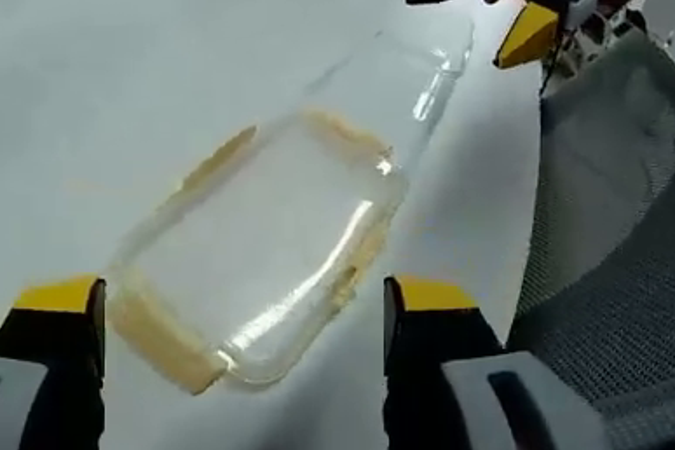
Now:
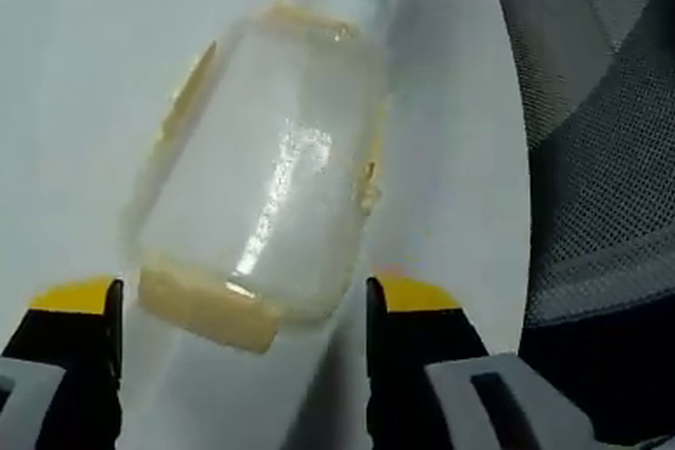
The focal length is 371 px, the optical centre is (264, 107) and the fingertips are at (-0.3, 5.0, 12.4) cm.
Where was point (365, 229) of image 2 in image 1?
[330, 323]
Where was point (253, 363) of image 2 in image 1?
[189, 402]
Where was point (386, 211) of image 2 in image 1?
[355, 314]
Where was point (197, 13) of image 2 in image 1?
[253, 97]
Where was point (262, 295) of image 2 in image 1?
[213, 345]
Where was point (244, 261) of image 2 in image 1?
[208, 312]
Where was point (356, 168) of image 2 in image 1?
[340, 268]
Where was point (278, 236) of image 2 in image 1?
[247, 302]
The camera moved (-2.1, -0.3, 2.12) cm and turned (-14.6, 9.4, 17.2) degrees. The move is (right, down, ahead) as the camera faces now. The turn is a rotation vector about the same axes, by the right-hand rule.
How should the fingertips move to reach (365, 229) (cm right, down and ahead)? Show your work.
Match in image 1: (330, 323)
Lens distortion: too large to triangulate
Estimated depth: about 17.0 cm
Right of the camera: about 5.0 cm
Down from the camera: about 6.0 cm
From the fingertips = (right, down, depth) - fingertips = (5.0, 6.0, 17.0) - (-0.3, 5.0, 12.4) = (5.3, 1.0, 4.6) cm
Between the fingers? no
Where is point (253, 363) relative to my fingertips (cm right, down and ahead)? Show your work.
Match in image 1: (189, 402)
Lens distortion: too large to triangulate
Estimated depth: about 13.0 cm
Right of the camera: about -0.4 cm
Down from the camera: about 10.9 cm
From the fingertips = (right, down, depth) - fingertips = (-0.4, 10.9, 13.0) - (-0.3, 5.0, 12.4) = (-0.1, 5.9, 0.6) cm
Between the fingers? no
